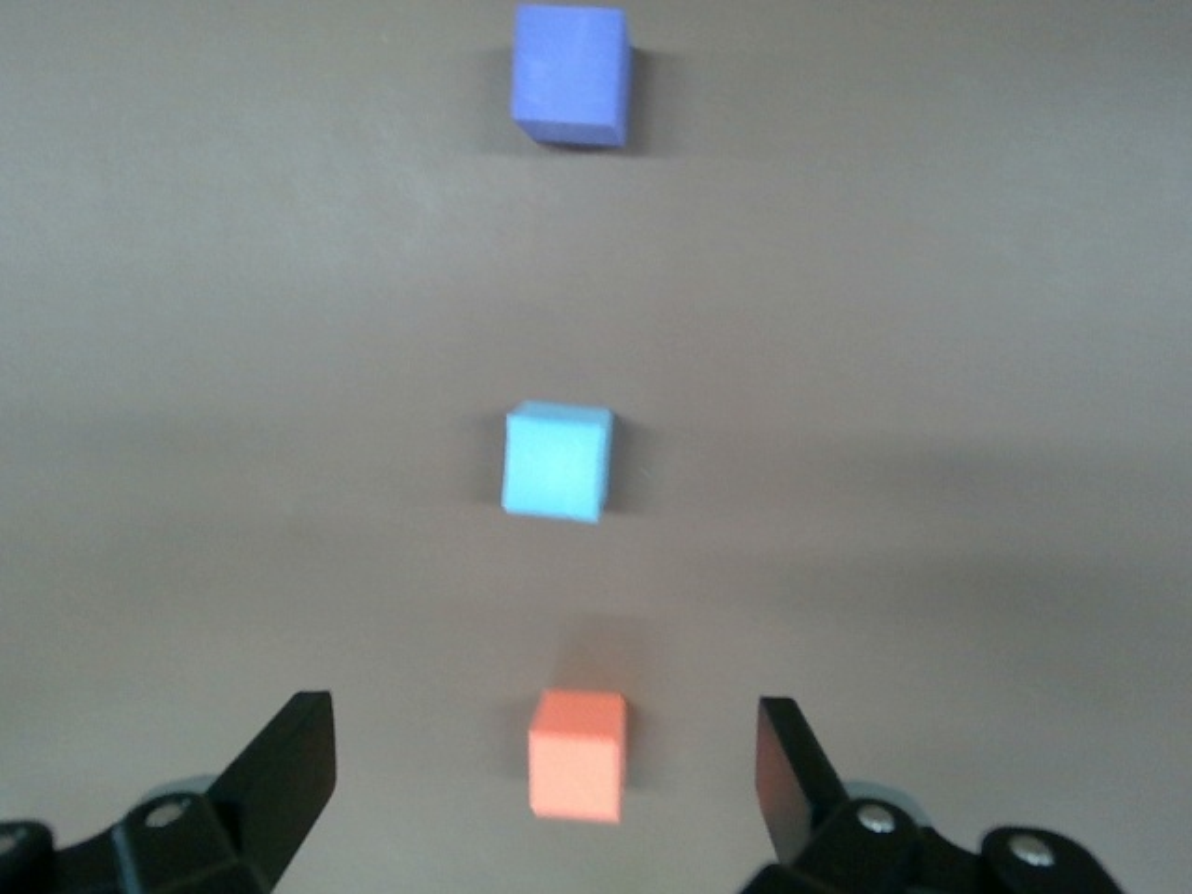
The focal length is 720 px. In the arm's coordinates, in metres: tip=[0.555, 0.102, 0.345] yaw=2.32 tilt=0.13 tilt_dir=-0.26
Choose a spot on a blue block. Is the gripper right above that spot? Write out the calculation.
Blue block: pixel (555, 442)
Going straight down, the gripper lands at: (636, 444)
Error right in the picture: about -0.046 m
Error up in the picture: about 0.011 m
Picture right, in the arm's axes = (cos(yaw), sin(yaw)) = (cos(2.32), sin(2.32)) = (-0.681, 0.732)
Picture up, in the arm's axes = (-sin(yaw), cos(yaw)) = (-0.732, -0.681)
Move = error right * picture right + error up * picture up = -0.046 * (-0.681, 0.732) + 0.011 * (-0.732, -0.681) = (0.023, -0.041) m
Goal = tip + move = (0.555, 0.102) + (0.023, -0.041) = (0.578, 0.061) m
Distance to move = sqrt(0.023^2 + (-0.041)^2) = 0.047 m
Lined up (within 0.02 m)? 0.047 >= 0.02, so no
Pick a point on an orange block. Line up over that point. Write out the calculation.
Orange block: pixel (578, 731)
Going straight down, the gripper lands at: (636, 444)
Error right in the picture: about -0.037 m
Error up in the picture: about -0.196 m
Picture right, in the arm's axes = (cos(yaw), sin(yaw)) = (cos(2.32), sin(2.32)) = (-0.681, 0.732)
Picture up, in the arm's axes = (-sin(yaw), cos(yaw)) = (-0.732, -0.681)
Move = error right * picture right + error up * picture up = -0.037 * (-0.681, 0.732) + (-0.196) * (-0.732, -0.681) = (0.169, 0.106) m
Goal = tip + move = (0.555, 0.102) + (0.169, 0.106) = (0.724, 0.208) m
Distance to move = sqrt(0.169^2 + 0.106^2) = 0.199 m
Lined up before the move (within 0.02 m)? 0.199 >= 0.02, so no
